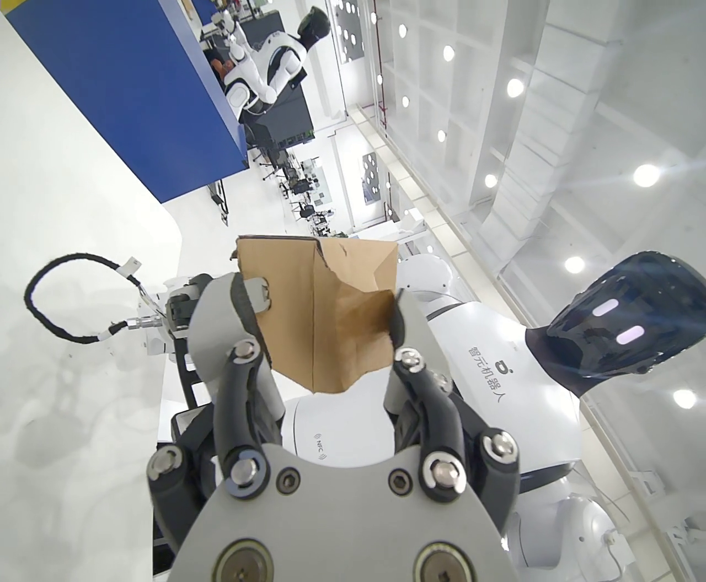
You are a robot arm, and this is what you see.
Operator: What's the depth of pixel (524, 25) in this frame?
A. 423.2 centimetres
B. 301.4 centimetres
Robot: B
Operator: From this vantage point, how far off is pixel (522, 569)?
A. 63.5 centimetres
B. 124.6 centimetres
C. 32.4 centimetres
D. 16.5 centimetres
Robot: C
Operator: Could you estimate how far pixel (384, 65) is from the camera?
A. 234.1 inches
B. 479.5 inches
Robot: A
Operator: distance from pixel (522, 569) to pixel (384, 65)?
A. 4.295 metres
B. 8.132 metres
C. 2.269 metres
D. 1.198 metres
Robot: B
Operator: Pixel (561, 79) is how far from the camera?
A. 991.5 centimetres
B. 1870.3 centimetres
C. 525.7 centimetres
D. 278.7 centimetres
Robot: D
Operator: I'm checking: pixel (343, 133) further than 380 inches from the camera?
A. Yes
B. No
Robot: B
